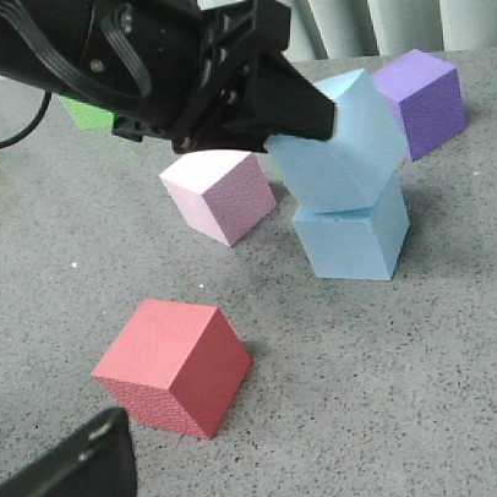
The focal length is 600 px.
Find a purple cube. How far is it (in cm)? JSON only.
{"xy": [420, 88], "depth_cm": 48.5}
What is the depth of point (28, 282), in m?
0.56
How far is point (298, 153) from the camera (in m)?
0.36
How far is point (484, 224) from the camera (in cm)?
44.7
